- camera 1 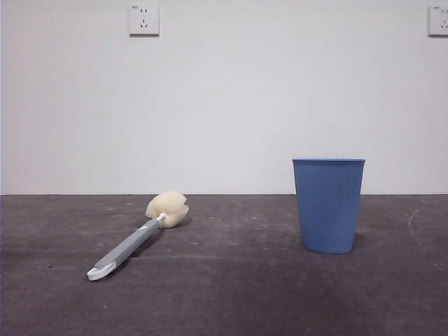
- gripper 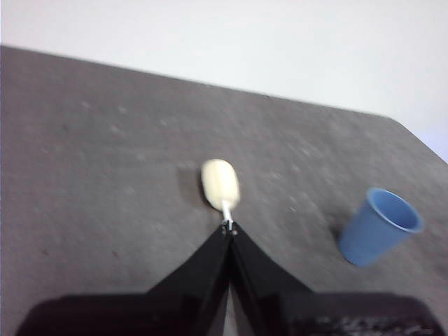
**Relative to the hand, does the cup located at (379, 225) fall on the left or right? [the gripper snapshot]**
I'm going with right.

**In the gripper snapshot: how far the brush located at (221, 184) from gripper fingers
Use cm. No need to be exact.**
My estimate: 31 cm.

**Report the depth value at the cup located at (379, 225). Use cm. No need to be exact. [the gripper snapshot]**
About 44 cm.

